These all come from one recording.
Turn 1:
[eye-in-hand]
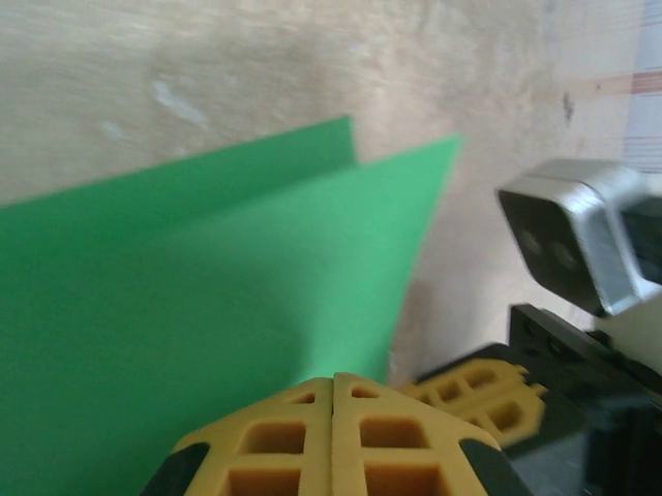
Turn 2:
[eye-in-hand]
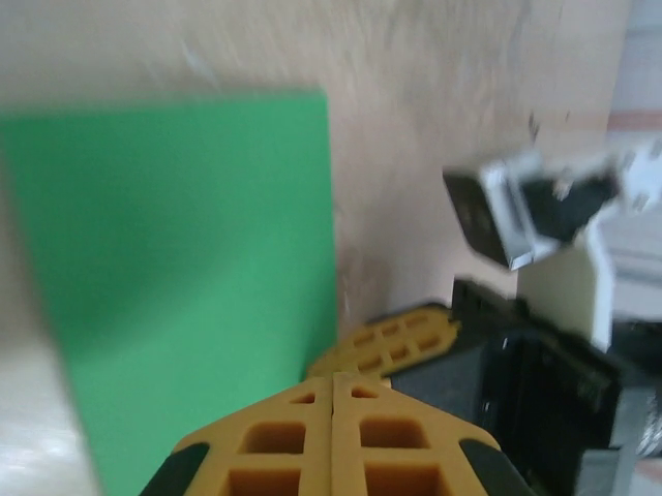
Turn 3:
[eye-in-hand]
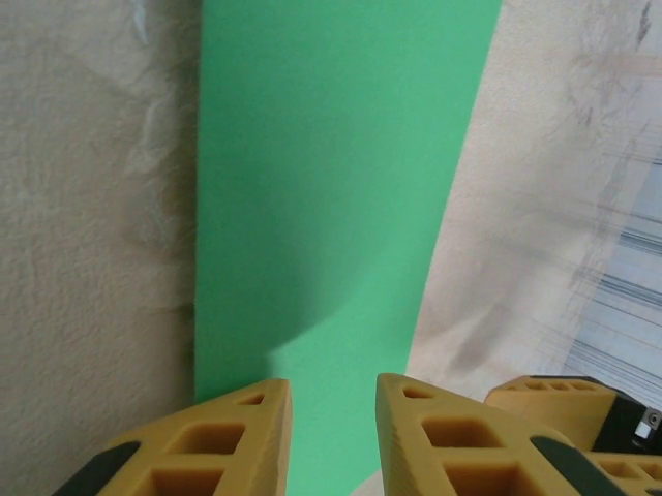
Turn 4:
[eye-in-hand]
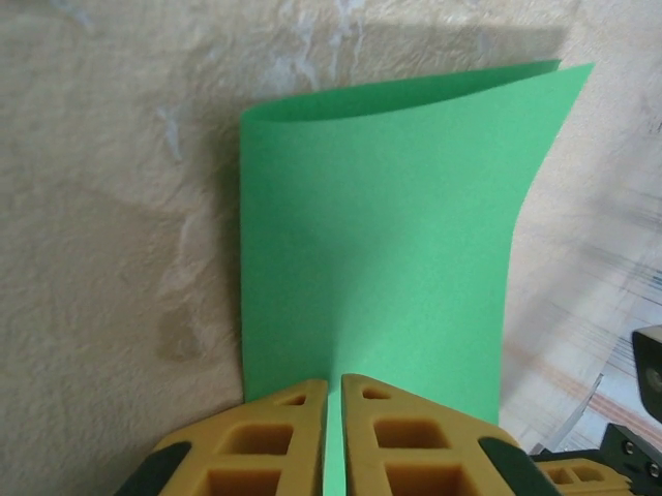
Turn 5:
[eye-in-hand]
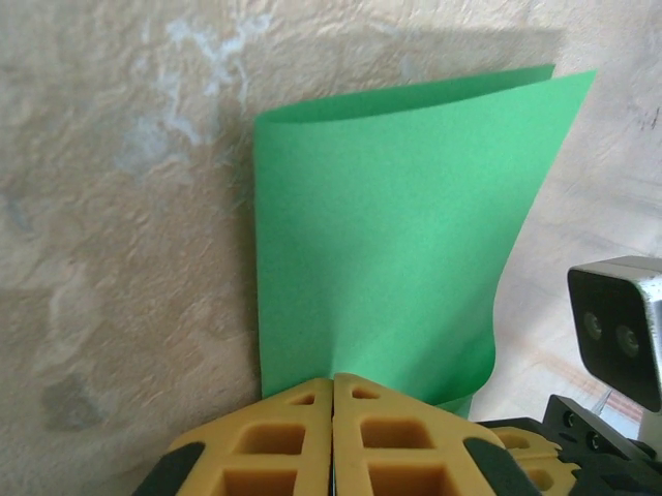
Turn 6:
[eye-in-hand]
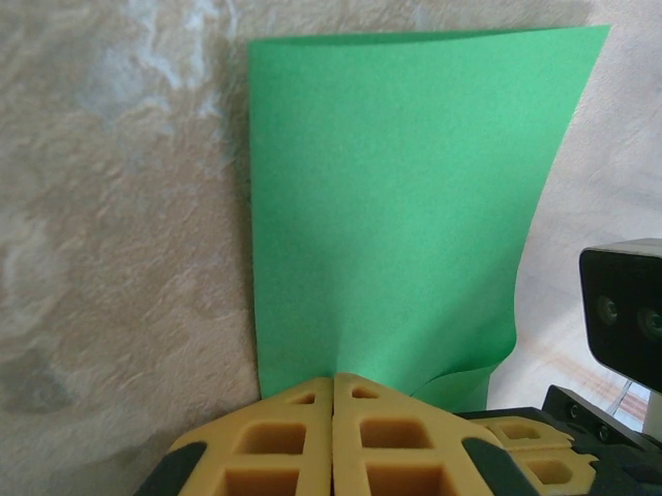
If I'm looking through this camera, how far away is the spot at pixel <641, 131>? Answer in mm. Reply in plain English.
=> Around 160 millimetres.
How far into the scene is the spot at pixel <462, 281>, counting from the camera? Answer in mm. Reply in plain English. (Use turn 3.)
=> 181 millimetres.
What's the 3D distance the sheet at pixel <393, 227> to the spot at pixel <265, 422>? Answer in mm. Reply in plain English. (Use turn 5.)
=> The distance is about 45 millimetres.
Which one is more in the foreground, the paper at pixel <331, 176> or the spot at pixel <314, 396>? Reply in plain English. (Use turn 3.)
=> The paper at pixel <331, 176> is closer to the camera.
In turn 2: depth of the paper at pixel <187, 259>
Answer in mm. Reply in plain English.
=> It's 115 millimetres away.
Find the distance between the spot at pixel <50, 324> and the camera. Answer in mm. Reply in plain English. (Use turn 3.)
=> About 62 millimetres.
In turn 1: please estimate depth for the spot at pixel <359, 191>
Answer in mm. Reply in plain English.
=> Its depth is about 115 millimetres.
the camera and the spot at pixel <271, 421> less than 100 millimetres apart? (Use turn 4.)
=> yes
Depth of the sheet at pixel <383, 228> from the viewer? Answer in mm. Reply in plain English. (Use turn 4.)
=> Close to 82 millimetres.
